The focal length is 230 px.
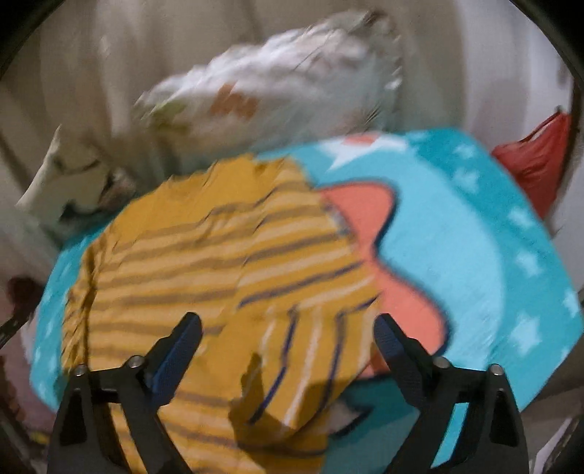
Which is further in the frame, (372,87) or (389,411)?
(372,87)

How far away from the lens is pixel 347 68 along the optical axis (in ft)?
0.89

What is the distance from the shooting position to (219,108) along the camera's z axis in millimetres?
312

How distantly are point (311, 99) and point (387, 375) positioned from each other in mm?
399

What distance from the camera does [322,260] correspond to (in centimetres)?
24.3

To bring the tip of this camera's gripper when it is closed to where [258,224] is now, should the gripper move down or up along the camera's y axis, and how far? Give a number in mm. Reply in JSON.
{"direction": "up", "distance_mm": 68}

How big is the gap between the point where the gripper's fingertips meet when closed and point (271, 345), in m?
0.09

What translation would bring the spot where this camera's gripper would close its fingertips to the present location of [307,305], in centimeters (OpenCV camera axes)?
(1.7, 1.8, 8.9)

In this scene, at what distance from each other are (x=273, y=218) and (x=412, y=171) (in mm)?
229

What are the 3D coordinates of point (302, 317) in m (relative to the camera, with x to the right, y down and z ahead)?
(0.013, 0.065, 0.213)

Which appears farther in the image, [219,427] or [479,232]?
[479,232]

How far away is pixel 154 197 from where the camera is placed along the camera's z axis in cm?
40.1

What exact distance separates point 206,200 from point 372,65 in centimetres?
36.9

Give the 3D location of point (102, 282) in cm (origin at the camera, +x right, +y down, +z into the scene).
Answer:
(-34.3, 6.0, 30.8)

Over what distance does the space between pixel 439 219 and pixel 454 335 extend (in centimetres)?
14.9

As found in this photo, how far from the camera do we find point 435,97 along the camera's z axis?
31.1 centimetres

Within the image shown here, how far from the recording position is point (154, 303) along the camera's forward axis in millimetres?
256

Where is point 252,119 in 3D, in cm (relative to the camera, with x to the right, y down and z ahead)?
(-6.3, -22.6, 33.9)

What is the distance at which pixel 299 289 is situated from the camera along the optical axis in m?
0.23

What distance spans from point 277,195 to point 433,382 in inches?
10.88

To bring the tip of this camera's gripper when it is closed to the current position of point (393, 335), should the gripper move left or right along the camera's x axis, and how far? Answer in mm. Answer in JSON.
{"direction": "right", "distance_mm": 46}

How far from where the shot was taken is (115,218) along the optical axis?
0.40 m

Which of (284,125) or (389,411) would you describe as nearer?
(389,411)

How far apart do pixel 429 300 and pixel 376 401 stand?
11.4 cm

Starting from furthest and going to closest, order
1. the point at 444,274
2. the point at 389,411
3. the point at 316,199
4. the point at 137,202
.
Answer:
1. the point at 137,202
2. the point at 316,199
3. the point at 444,274
4. the point at 389,411

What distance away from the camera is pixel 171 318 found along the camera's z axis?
9.51 inches

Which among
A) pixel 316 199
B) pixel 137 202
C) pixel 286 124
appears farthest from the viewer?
pixel 137 202
